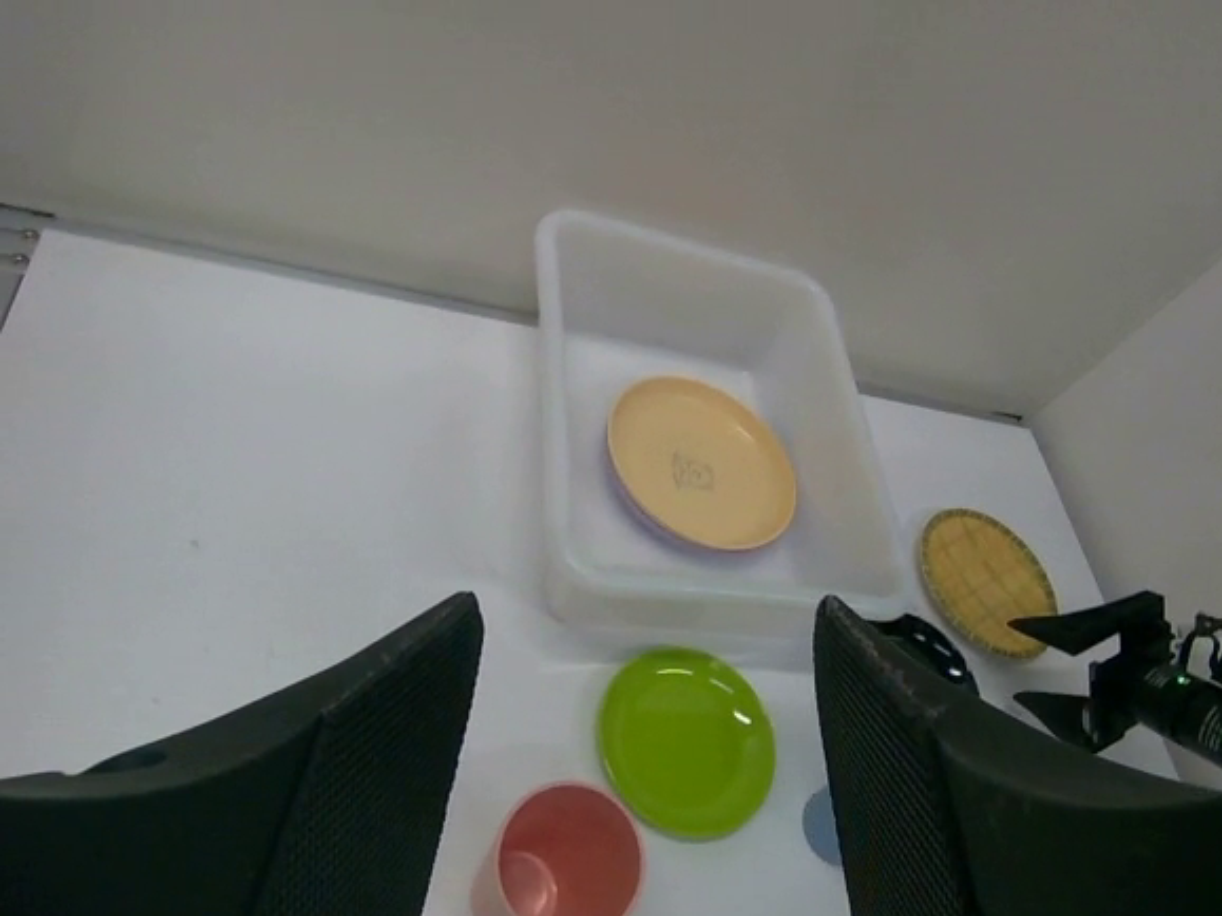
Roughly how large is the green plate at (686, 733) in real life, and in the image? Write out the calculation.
True span ≈ 14.8 cm
Edge pixels: (685, 649), (685, 836)
Span in pixels = 836 − 649 = 187 px
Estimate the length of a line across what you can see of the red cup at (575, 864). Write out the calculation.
True span ≈ 9.1 cm
Edge pixels: (484, 864), (642, 864)
Span in pixels = 642 − 484 = 158 px
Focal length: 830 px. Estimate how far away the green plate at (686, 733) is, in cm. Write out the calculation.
Distance = focal length × true span / span in pixels = 830 × 14.8 / 187 = 65.7 cm
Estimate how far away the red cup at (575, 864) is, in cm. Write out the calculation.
Distance = focal length × true span / span in pixels = 830 × 9.1 / 158 = 47.8 cm
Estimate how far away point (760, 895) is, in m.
0.619
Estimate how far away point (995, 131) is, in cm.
73.7
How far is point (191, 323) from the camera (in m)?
0.677
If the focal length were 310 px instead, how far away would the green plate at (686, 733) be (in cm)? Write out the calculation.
Distance = focal length × true span / span in pixels = 310 × 14.8 / 187 = 24.5 cm
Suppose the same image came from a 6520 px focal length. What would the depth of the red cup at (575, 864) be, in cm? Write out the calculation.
Distance = focal length × true span / span in pixels = 6520 × 9.1 / 158 = 375.5 cm
